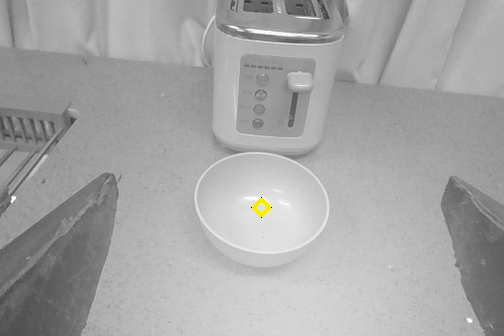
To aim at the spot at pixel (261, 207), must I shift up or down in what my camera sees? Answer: down
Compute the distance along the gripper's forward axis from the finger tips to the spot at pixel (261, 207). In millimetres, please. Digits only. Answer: 257
